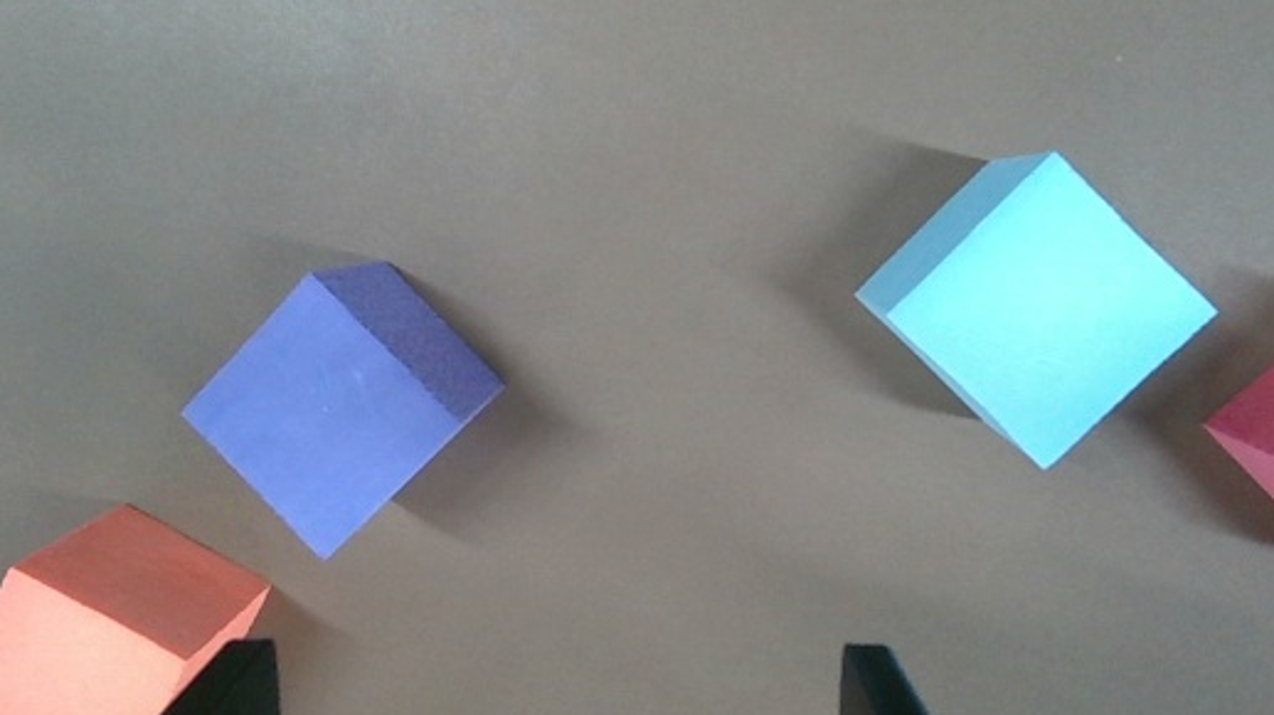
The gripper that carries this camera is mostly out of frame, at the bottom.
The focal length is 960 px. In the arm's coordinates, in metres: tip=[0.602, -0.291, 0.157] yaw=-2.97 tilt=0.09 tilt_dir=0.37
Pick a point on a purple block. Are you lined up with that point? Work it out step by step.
Purple block: pixel (351, 388)
Spot straight below the gripper: (631, 467)
Offset right in the picture ≈ -0.075 m
Offset up in the picture ≈ 0.037 m
Picture right, in the arm's axes = (cos(yaw), sin(yaw)) = (cos(-2.97), sin(-2.97)) = (-0.985, -0.171)
Picture up, in the arm's axes = (-sin(yaw), cos(yaw)) = (0.171, -0.985)
Move = offset right × picture right + offset up × picture up = -0.075 × (-0.985, -0.171) + 0.037 × (0.171, -0.985) = (0.080, -0.024) m
Target = tip + move = (0.602, -0.291) + (0.080, -0.024) = (0.682, -0.315) m
Length of the move = √(0.080² + (-0.024)²) = 0.084 m
Lined up (within 0.02 m)? 0.084 ≥ 0.02, so no
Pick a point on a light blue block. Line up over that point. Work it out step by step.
Light blue block: pixel (1031, 294)
Spot straight below the gripper: (631, 467)
Offset right in the picture ≈ 0.110 m
Offset up in the picture ≈ 0.062 m
Picture right, in the arm's axes = (cos(yaw), sin(yaw)) = (cos(-2.97), sin(-2.97)) = (-0.985, -0.171)
Picture up, in the arm's axes = (-sin(yaw), cos(yaw)) = (0.171, -0.985)
Move = offset right × picture right + offset up × picture up = 0.110 × (-0.985, -0.171) + 0.062 × (0.171, -0.985) = (-0.098, -0.080) m
Target = tip + move = (0.602, -0.291) + (-0.098, -0.080) = (0.504, -0.371) m
Length of the move = √((-0.098)² + (-0.080)²) = 0.127 m
Already lined up (within 0.02 m)? 0.127 ≥ 0.02, so no
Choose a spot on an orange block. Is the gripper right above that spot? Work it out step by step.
Orange block: pixel (114, 615)
Spot straight below the gripper: (631, 467)
Offset right in the picture ≈ -0.154 m
Offset up in the picture ≈ -0.033 m
Picture right, in the arm's axes = (cos(yaw), sin(yaw)) = (cos(-2.97), sin(-2.97)) = (-0.985, -0.171)
Picture up, in the arm's axes = (-sin(yaw), cos(yaw)) = (0.171, -0.985)
Move = offset right × picture right + offset up × picture up = -0.154 × (-0.985, -0.171) + (-0.033) × (0.171, -0.985) = (0.146, 0.059) m
Target = tip + move = (0.602, -0.291) + (0.146, 0.059) = (0.748, -0.232) m
Length of the move = √(0.146² + 0.059²) = 0.157 m
Lined up (within 0.02 m)? 0.157 ≥ 0.02, so no
